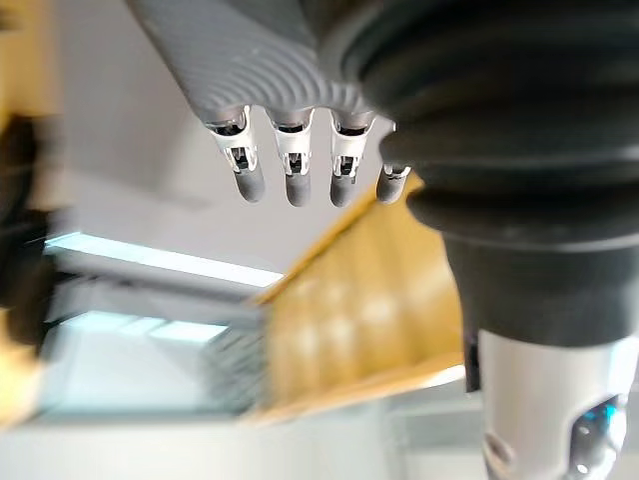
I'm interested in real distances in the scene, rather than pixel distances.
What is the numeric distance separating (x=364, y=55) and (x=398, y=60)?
0.039 ft

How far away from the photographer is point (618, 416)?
57mm

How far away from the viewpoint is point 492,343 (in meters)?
0.060

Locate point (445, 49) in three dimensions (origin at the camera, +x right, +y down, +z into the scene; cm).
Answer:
(1.8, -3.1, 4.6)

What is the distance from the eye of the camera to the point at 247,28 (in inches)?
2.55

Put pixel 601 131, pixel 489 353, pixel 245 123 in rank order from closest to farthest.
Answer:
pixel 601 131, pixel 489 353, pixel 245 123

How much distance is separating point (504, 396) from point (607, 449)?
0.019 m

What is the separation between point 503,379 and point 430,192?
0.040 meters

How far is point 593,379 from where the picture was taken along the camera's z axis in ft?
0.176

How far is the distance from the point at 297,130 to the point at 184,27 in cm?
7.7

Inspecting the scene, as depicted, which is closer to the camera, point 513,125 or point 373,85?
point 513,125

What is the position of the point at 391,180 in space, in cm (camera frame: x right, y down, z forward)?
(3.3, -3.7, 16.1)

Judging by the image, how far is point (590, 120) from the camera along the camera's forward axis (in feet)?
0.134

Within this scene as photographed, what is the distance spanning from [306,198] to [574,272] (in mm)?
161

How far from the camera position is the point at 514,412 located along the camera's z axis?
6.0cm

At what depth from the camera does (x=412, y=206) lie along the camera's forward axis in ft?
0.223

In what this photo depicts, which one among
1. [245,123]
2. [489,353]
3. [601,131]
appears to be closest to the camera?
[601,131]

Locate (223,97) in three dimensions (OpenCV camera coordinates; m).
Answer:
(-0.030, -0.044, 0.086)

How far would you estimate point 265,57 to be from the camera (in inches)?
2.87

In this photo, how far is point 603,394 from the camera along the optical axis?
55mm

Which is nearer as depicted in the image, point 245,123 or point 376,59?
point 376,59

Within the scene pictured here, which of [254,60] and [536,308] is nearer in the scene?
[536,308]
